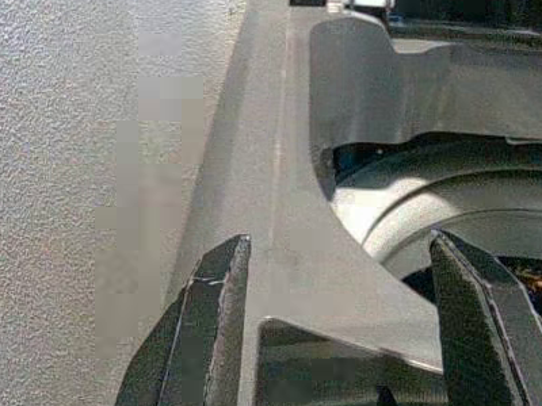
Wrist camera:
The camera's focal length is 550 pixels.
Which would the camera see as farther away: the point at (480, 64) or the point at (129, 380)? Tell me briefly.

Farther: the point at (480, 64)

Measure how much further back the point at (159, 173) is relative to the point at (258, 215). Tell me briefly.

Roughly 0.458 m.

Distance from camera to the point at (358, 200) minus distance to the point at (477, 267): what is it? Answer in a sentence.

The point at (358, 200) is farther by 0.319 m.

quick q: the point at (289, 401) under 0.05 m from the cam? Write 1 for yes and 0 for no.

0

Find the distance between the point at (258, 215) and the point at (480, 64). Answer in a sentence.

My estimate is 0.260 m.

